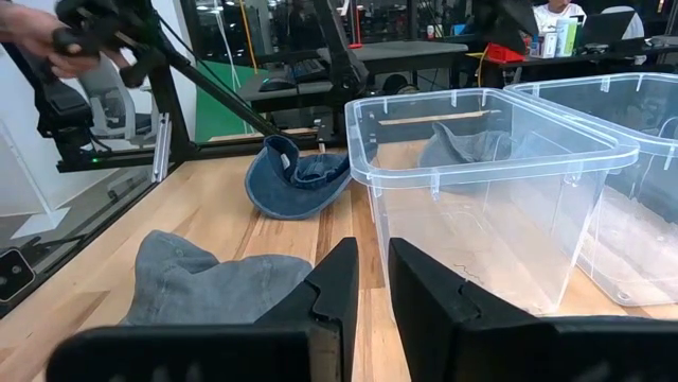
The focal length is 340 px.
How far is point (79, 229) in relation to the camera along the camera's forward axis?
0.49m

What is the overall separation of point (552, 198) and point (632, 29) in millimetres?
3417

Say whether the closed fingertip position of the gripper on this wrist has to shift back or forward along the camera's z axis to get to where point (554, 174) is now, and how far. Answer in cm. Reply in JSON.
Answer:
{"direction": "forward", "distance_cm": 9.7}

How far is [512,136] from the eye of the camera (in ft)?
1.29

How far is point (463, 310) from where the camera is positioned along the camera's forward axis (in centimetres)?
6.1

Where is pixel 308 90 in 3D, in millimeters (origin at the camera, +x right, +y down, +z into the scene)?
(-119, -327, 1120)

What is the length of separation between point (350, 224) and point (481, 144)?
0.20 m

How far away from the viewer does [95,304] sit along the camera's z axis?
0.35m

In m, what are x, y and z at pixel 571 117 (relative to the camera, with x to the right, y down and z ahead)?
(0.192, -0.062, 0.288)

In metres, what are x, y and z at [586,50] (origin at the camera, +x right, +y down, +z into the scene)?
(1.665, -0.971, 2.344)

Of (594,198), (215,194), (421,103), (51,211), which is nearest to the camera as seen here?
(594,198)

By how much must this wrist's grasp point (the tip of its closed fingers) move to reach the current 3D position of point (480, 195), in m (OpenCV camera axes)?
(0.077, -0.016, 0.112)

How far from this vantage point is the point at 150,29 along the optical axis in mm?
647

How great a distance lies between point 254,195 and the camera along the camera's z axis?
1.614ft

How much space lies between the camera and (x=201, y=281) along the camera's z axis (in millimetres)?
263

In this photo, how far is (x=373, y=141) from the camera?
1.466 ft

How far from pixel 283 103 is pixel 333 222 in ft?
2.48

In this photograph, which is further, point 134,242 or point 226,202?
point 226,202

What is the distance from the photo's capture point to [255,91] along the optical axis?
1151 millimetres

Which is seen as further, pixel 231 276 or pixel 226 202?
pixel 226 202

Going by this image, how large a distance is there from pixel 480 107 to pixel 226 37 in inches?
142.70

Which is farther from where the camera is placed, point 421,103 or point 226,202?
point 226,202

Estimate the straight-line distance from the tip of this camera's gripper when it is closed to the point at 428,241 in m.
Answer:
0.14

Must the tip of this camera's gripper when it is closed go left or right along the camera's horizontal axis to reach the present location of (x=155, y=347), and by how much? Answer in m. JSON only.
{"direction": "left", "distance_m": 0.030}

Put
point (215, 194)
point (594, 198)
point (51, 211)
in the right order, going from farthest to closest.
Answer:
point (51, 211) > point (215, 194) > point (594, 198)

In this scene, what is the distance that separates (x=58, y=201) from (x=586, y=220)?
374.0cm

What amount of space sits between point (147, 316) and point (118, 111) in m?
3.14
